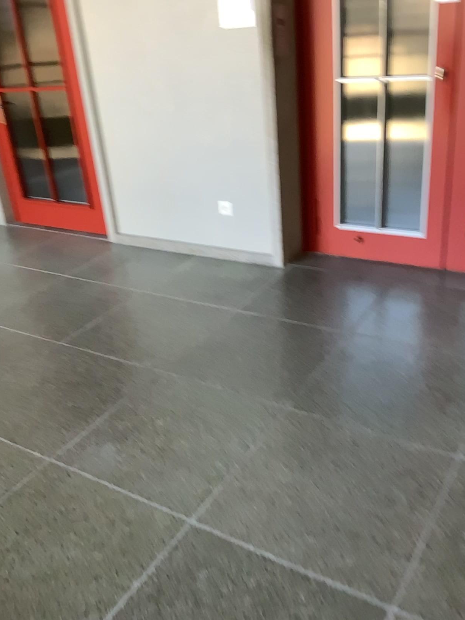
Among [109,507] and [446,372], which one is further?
[446,372]

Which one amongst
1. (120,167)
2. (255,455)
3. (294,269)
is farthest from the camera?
(120,167)

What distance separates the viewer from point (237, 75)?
3501mm

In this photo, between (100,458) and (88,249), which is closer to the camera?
(100,458)

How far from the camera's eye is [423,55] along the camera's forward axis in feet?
10.4

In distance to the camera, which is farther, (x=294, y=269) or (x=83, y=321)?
(x=294, y=269)

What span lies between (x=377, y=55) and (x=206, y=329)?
1.75m

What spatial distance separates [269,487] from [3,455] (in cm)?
107

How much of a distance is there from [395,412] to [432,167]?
1.58m

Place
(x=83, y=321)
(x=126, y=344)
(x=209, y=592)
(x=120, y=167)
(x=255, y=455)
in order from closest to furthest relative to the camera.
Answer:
(x=209, y=592)
(x=255, y=455)
(x=126, y=344)
(x=83, y=321)
(x=120, y=167)

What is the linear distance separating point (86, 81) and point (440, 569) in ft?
12.0

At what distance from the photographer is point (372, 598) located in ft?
5.59

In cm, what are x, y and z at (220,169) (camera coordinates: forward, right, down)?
(384, -8, -89)

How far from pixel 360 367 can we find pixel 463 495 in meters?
0.84

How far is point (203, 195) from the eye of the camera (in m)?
4.00

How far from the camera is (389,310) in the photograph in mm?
3236

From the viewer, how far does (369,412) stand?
96.8 inches

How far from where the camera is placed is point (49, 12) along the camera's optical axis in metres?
4.15

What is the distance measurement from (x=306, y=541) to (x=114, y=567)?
0.59m

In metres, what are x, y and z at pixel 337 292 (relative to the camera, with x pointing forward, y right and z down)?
(3.47, 0.60, -0.10)

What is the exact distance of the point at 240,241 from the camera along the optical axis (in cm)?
399

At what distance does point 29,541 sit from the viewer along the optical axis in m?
1.99

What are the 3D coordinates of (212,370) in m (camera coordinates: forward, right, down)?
(2.85, -0.10, 0.28)
